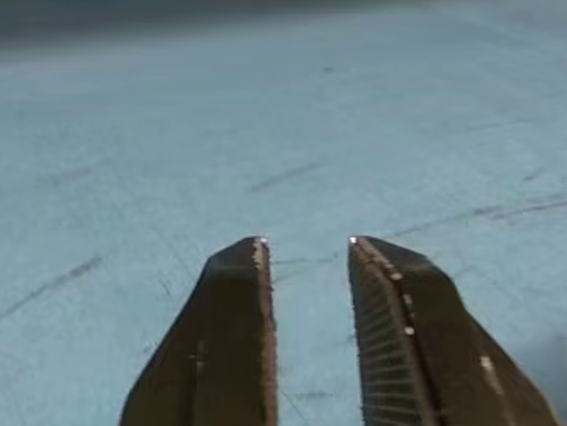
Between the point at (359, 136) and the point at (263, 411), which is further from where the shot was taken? the point at (359, 136)
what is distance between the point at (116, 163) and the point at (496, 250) roughly 15.5 cm
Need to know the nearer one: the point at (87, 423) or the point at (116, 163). the point at (87, 423)
